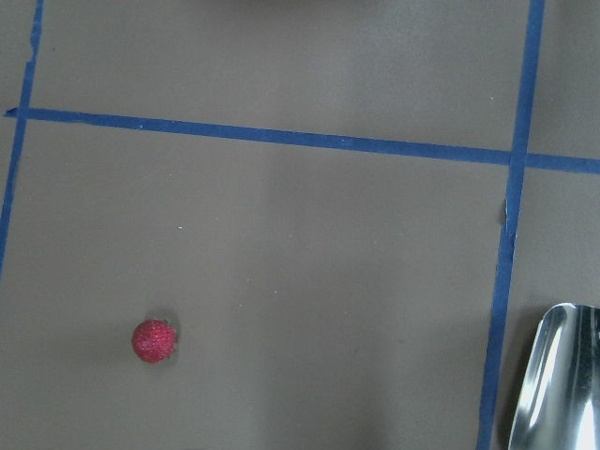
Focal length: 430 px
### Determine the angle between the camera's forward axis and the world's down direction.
roughly 10 deg

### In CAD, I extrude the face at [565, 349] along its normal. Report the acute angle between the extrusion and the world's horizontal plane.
roughly 86 deg

